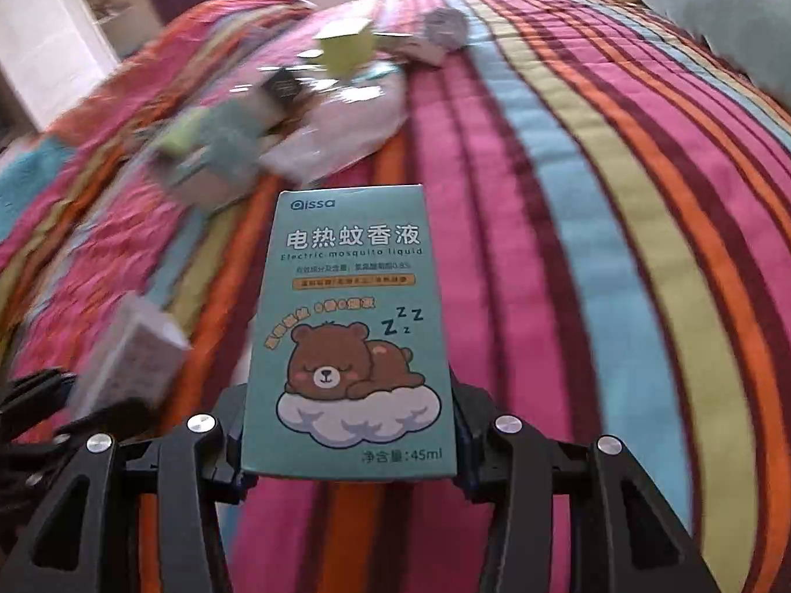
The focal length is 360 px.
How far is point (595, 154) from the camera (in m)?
0.174
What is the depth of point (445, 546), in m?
0.089
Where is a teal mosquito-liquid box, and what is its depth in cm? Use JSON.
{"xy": [350, 393], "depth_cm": 7.7}
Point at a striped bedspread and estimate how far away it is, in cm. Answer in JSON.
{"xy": [621, 199], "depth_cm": 14.9}
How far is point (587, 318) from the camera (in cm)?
12.1
